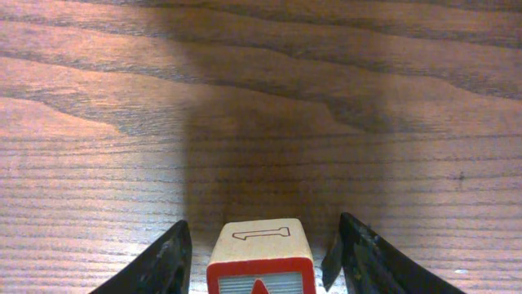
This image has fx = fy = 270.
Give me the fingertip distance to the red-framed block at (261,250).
1.9 cm.

